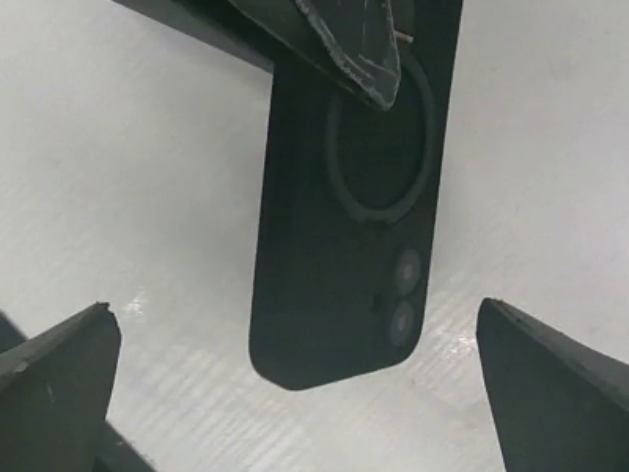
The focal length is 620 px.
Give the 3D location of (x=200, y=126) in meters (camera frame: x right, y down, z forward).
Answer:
(-0.044, -0.042, 0.237)

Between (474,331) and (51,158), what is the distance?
7.10 inches

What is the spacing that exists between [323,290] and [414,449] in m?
0.11

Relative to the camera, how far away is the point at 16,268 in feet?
0.79

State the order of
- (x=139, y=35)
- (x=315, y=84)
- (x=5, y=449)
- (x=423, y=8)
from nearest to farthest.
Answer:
1. (x=5, y=449)
2. (x=315, y=84)
3. (x=423, y=8)
4. (x=139, y=35)

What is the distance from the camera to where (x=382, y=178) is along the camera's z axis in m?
0.18

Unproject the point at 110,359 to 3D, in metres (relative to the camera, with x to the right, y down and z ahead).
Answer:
(-0.048, 0.029, 0.142)

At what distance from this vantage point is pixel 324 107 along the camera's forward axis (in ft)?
0.53

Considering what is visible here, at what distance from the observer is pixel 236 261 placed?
24.2cm

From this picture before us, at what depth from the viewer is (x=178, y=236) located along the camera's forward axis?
24.1 cm

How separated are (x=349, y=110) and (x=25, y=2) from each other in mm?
146

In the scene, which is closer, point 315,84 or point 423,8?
point 315,84

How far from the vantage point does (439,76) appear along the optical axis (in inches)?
8.07

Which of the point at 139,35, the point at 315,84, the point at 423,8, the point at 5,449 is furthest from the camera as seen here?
the point at 139,35

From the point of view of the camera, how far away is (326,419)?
0.25 metres

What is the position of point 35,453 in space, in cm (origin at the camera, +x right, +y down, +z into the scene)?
(-4.7, 3.7, 10.2)

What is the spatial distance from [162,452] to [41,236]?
10.0cm

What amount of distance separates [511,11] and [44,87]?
0.596 feet

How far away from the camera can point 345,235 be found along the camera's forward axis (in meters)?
0.17

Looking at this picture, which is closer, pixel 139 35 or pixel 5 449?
pixel 5 449

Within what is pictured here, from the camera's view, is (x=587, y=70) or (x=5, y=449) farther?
(x=587, y=70)

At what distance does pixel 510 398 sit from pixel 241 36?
4.17 inches

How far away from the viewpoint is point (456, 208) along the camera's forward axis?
241 millimetres
